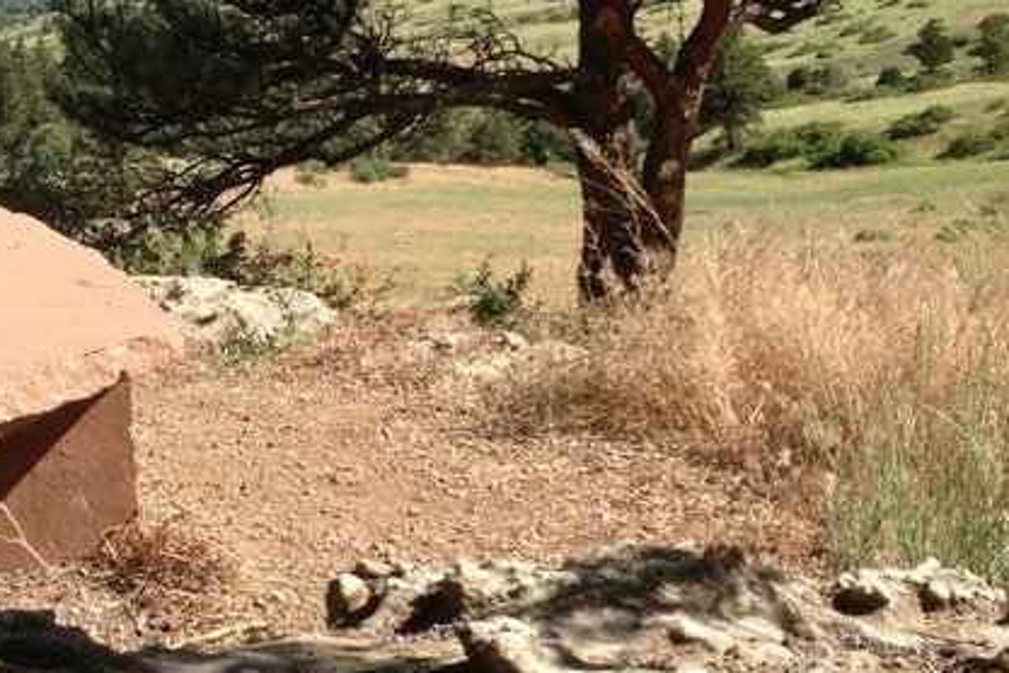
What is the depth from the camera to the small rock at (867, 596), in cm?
267.8
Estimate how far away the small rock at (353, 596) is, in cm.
284.6
